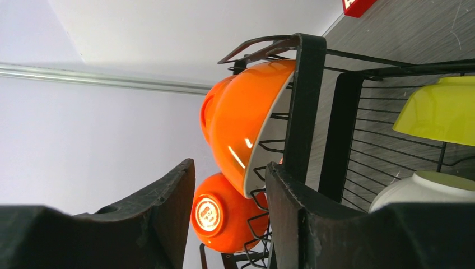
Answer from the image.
The estimate for the length of the orange bowl at column 256, row 93 is 9.4 centimeters.
The 3D distance between the white bowl at column 431, row 187 and the orange bowl at column 256, row 93 comes to 18.3 centimeters.
